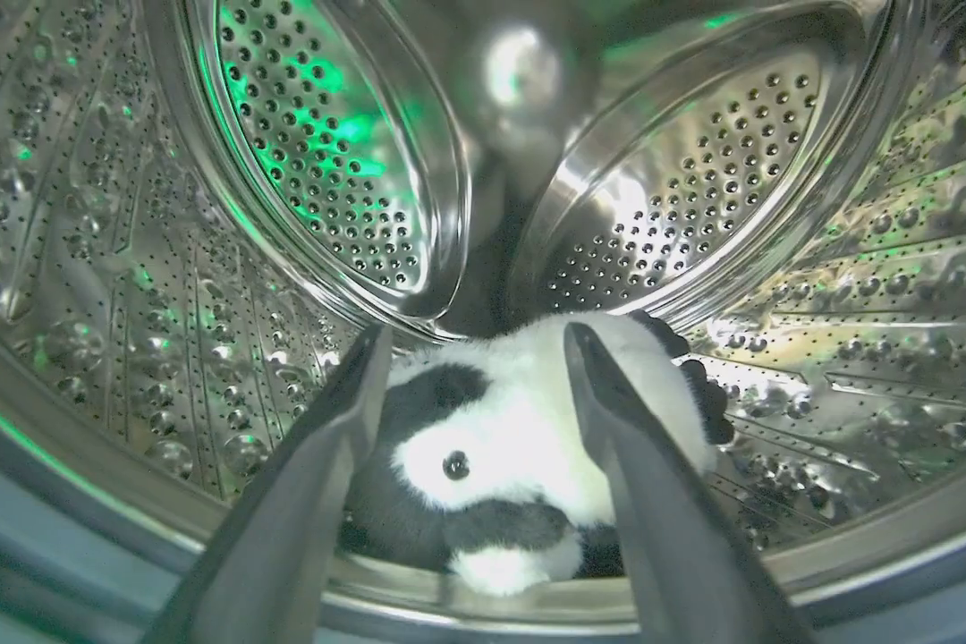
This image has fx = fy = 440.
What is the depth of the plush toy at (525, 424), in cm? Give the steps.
True size ≈ 11.8 cm
Edges: (508, 333), (556, 581)
Apparent size = √((556 - 508)² + (581 - 333)²) = 253 px
Depth = focal length · true size / apparent size = 440 · 11.8 / 253 = 20.5 cm
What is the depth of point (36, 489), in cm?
11.9
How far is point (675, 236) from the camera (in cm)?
39.5
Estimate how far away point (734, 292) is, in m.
0.37
